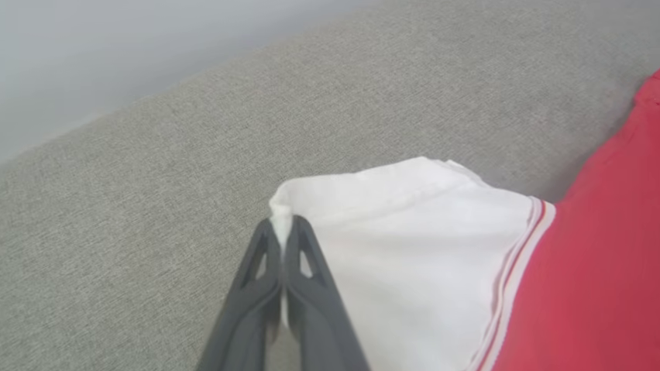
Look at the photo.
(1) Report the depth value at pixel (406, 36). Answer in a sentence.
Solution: From the lens, pixel (406, 36) is about 38 cm away.
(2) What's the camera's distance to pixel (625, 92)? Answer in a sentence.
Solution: Relative to the camera, pixel (625, 92) sits at a depth of 36 cm.
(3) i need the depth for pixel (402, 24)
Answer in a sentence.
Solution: In camera coordinates, pixel (402, 24) has a depth of 39 cm.
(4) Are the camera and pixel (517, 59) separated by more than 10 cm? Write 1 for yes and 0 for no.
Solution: 1
